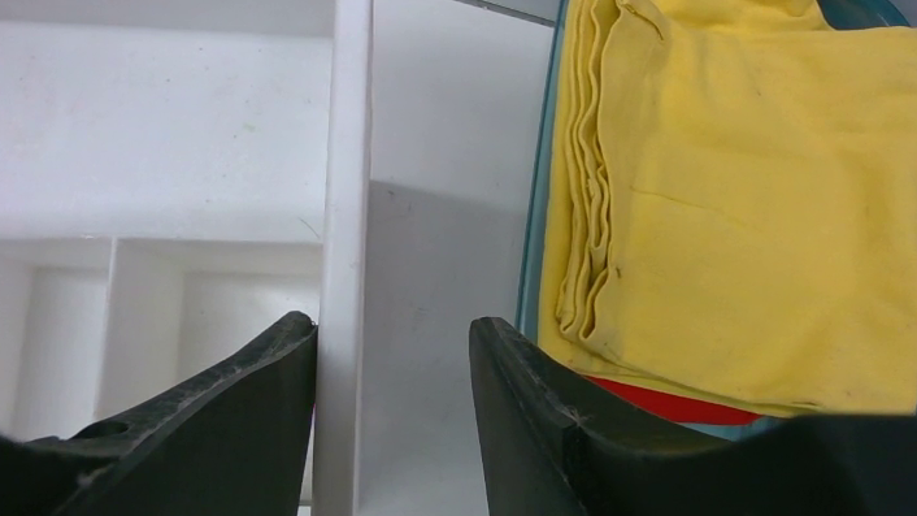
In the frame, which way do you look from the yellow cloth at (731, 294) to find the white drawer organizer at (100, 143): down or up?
Up
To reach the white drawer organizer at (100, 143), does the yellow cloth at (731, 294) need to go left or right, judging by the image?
Left
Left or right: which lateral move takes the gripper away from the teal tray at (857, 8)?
Left
